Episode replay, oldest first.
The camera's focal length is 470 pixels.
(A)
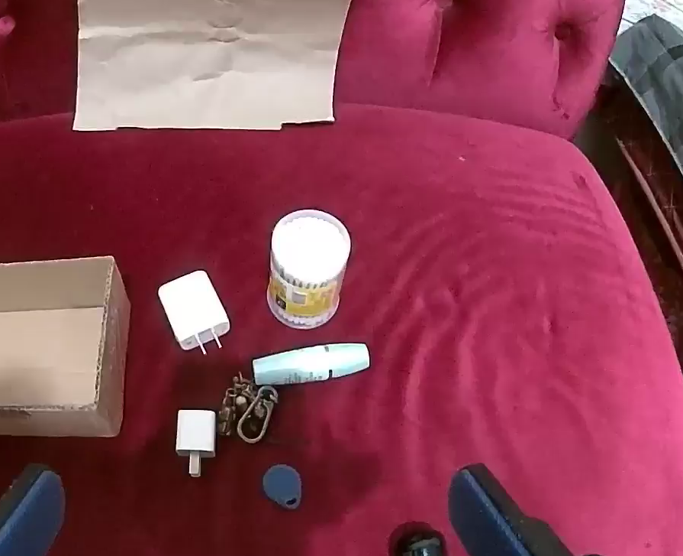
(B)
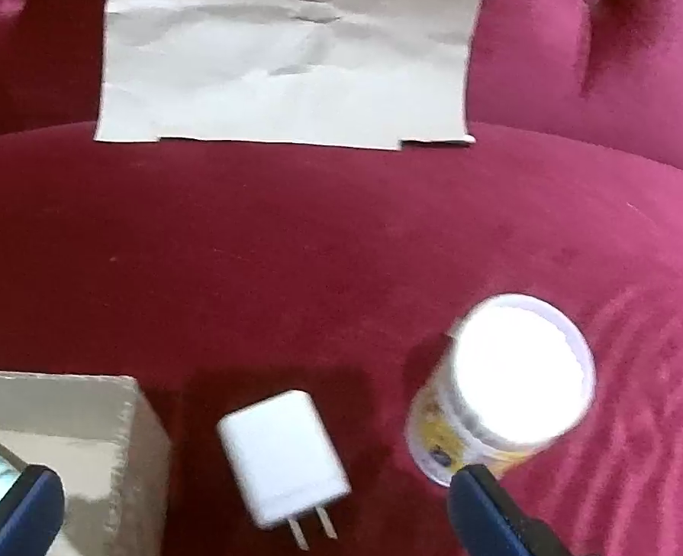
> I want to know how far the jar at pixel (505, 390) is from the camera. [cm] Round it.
~15 centimetres
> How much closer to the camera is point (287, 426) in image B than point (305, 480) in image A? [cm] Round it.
12 centimetres
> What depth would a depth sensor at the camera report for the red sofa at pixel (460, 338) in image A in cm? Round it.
~39 centimetres
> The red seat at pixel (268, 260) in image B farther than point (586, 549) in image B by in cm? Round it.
~9 centimetres
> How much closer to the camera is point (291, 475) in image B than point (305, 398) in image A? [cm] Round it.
16 centimetres
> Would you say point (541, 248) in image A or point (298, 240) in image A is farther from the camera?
Point (541, 248) in image A
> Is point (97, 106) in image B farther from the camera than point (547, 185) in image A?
No
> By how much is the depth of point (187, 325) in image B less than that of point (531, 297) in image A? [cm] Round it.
19 centimetres
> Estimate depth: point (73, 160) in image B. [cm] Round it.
~33 centimetres
